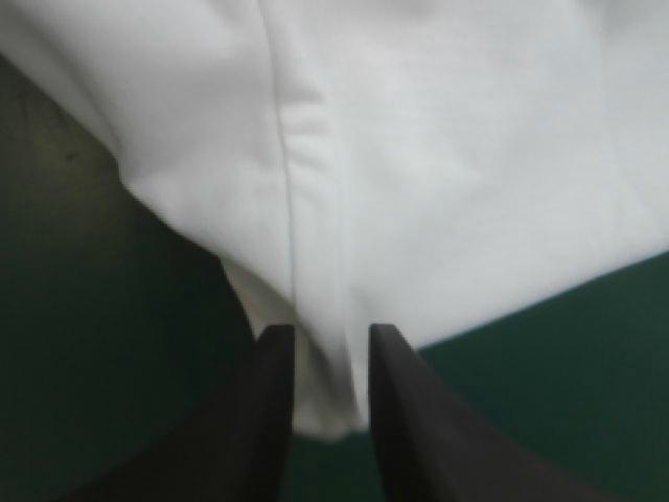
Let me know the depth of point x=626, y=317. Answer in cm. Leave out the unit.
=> 16.3
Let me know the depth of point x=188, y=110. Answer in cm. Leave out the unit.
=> 12.6
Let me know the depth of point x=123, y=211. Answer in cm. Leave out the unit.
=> 13.9
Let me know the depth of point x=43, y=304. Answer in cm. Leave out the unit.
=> 14.5
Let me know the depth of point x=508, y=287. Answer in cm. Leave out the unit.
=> 15.3
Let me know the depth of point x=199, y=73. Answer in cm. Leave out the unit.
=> 12.3
